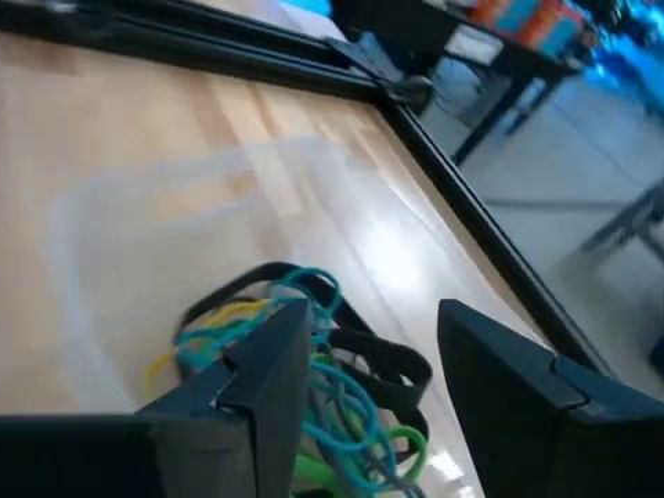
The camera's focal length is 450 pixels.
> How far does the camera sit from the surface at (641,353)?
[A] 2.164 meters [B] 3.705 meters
[A]
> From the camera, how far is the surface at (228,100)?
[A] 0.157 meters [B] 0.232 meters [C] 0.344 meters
[C]
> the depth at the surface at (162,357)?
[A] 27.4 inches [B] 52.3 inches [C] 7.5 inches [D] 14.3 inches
[C]
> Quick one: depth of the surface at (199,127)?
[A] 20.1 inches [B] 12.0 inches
[B]
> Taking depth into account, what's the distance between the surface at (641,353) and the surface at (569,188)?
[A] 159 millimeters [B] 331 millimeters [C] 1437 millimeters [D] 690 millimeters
[C]
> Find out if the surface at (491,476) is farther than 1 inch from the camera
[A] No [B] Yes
[B]
